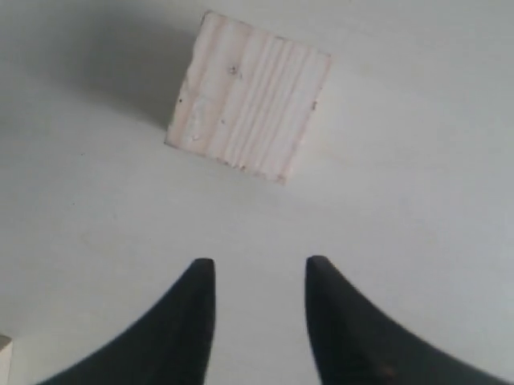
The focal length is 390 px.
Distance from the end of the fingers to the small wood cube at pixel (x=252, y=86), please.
Something like 2.7 in.
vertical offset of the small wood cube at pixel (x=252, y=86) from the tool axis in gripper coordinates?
Go 2.2 in up.
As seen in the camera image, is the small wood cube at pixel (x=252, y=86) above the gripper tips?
Yes.
